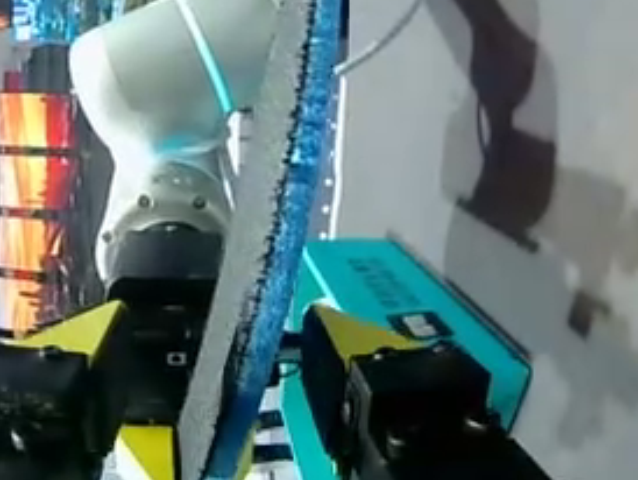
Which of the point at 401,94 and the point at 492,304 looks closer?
the point at 492,304

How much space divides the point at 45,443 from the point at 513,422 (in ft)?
1.49

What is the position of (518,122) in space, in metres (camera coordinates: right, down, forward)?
(0.187, -0.099, 0.422)

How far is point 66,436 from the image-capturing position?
0.233 feet

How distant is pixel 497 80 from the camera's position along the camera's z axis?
445 millimetres

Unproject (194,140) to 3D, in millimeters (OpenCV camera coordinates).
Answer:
(-83, -66, 318)

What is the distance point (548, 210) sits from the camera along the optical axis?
1.284ft

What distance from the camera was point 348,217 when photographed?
0.92 metres

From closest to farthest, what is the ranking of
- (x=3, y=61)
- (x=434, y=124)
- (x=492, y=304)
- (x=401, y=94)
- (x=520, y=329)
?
1. (x=520, y=329)
2. (x=492, y=304)
3. (x=434, y=124)
4. (x=401, y=94)
5. (x=3, y=61)

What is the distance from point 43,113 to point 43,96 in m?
0.22

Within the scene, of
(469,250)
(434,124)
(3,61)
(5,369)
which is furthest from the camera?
(3,61)

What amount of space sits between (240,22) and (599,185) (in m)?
0.29

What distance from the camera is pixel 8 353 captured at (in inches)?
3.22

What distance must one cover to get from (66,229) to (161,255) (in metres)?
6.71

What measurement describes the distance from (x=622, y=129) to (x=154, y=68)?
330 millimetres

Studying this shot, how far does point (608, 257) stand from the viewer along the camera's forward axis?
32.3 centimetres

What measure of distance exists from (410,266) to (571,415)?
314mm

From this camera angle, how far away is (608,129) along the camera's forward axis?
1.026ft

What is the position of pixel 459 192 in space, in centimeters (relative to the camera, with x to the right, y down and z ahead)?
(15.7, -4.7, 53.3)

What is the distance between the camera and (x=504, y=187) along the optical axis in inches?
17.79

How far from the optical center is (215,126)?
32.3 centimetres

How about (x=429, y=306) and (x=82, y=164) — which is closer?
(x=429, y=306)

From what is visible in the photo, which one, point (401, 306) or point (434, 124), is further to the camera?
point (434, 124)
